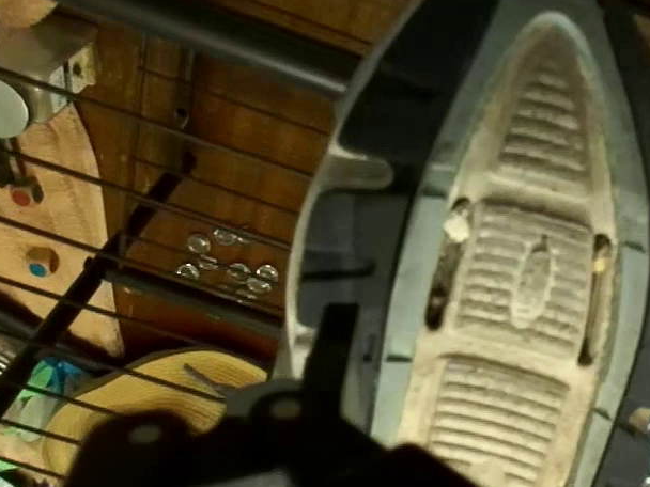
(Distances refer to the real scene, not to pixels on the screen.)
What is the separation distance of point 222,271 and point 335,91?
0.504m

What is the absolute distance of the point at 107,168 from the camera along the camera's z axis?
669 millimetres

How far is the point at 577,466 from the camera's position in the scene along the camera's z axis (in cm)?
19.0

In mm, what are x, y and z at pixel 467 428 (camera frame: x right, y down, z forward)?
(34, 44, 182)

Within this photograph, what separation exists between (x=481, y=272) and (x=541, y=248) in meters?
0.015

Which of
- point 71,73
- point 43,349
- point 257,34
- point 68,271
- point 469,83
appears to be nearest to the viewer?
point 469,83

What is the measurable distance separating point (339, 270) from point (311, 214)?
0.043 feet

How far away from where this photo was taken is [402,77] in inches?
6.42

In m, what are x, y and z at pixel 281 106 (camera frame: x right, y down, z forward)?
(-0.031, -0.102, 0.593)

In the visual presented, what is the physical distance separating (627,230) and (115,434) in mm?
119

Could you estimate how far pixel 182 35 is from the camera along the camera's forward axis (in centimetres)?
22.0

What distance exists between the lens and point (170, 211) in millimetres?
680

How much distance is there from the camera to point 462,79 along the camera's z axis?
16.3 centimetres

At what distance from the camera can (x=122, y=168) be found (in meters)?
0.664

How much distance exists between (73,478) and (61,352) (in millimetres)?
693

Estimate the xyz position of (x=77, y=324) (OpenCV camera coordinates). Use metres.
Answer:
(-0.233, 0.077, 0.784)

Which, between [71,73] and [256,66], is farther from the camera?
[71,73]

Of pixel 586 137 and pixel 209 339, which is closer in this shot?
pixel 586 137

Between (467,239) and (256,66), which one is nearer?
(467,239)

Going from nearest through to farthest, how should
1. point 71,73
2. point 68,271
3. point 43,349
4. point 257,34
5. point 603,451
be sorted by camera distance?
point 603,451
point 257,34
point 43,349
point 71,73
point 68,271

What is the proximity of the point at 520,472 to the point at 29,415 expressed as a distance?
2.388ft

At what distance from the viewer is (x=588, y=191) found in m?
0.171

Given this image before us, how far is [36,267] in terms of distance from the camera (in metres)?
0.738
